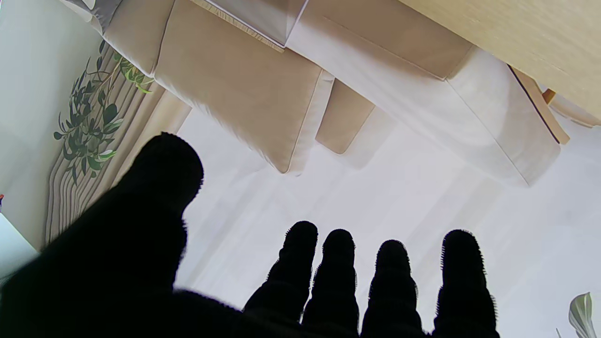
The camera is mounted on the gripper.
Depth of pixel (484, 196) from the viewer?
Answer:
458 mm
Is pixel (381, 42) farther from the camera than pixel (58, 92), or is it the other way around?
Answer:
Pixel (58, 92)
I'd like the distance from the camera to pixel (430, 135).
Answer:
473 mm
